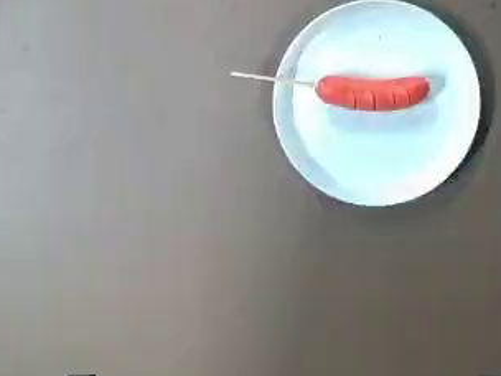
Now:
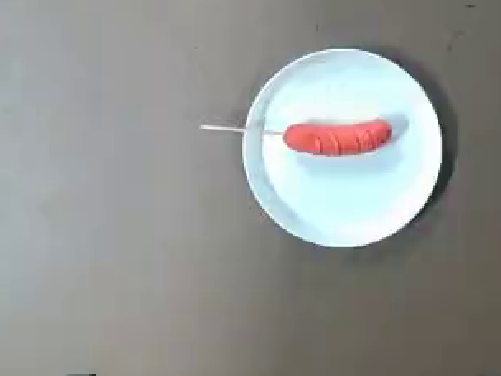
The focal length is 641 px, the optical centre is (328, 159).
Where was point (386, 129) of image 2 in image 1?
[424, 86]
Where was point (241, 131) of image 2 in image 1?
[272, 80]
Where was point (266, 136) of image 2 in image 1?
[296, 86]
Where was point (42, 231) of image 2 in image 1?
[58, 174]
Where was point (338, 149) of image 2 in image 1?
[373, 104]
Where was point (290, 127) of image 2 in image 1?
[323, 79]
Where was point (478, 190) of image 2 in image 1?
out of view
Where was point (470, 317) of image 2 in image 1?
[495, 283]
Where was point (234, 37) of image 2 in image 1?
out of view
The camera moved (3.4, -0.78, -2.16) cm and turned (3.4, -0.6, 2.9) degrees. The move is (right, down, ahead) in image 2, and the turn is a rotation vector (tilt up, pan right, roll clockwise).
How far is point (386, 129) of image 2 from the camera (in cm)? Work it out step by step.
In image 1: (424, 86)
Lens distortion: small
With the camera's turn undone = (424, 86) rotated by (-3.4, 0.6, -2.9) degrees = (428, 119)
Disparity in x = 428 - 386 = 42 px
Pixels from centre = 428 - 328 = 100 px
Depth = (focal length * move right - pixels from centre * move ahead) / disparity = (641 * 3.4 - 100 * (-2.16)) / 42 = (2179.4 - (-216)) / 42 = 2395.4 / 42 = 57.0 cm
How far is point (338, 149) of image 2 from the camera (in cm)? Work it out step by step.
In image 1: (373, 104)
Lens distortion: small
With the camera's turn undone = (373, 104) rotated by (-3.4, 0.6, -2.9) degrees = (378, 140)
Disparity in x = 378 - 338 = 40 px
Pixels from centre = 378 - 328 = 50 px
Depth = (focal length * move right - pixels from centre * move ahead) / disparity = (641 * 3.4 - 50 * (-2.16)) / 40 = (2179.4 - (-108)) / 40 = 2287.4 / 40 = 57.2 cm
